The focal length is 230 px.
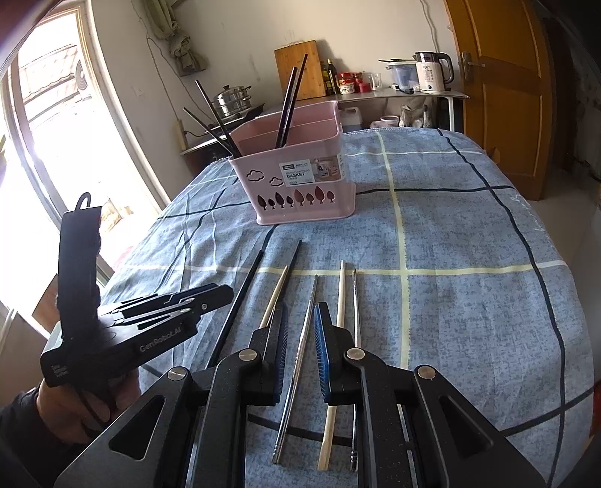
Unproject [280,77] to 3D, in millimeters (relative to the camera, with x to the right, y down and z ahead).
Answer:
(-131, -1230, 1285)

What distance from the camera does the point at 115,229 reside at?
2978 mm

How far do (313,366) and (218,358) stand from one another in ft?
0.31

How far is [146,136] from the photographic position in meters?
1.12

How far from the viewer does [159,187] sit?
51.99 inches

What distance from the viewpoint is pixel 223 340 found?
0.698 ft

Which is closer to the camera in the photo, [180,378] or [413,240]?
[180,378]

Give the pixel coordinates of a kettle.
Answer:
[431,73]

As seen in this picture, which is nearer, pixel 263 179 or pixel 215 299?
pixel 215 299

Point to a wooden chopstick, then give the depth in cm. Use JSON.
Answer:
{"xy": [340, 300], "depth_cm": 20.7}

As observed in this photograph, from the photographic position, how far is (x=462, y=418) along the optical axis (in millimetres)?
42

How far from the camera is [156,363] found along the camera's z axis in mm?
204

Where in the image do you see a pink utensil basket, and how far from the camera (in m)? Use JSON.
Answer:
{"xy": [300, 180], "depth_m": 0.279}

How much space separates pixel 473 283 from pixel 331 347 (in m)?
0.17

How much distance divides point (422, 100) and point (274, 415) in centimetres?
159.0

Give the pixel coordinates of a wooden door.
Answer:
(499, 94)

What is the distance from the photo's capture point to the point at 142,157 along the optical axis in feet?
3.78

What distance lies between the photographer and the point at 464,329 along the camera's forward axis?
0.485 ft

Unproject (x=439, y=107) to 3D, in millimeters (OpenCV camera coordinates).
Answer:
(897, -929, 1059)

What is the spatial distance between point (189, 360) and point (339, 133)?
0.30 m

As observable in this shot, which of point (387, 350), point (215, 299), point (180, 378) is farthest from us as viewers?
point (215, 299)

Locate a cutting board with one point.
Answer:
(298,71)

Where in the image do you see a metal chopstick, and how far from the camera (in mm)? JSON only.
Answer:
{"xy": [300, 356], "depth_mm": 180}
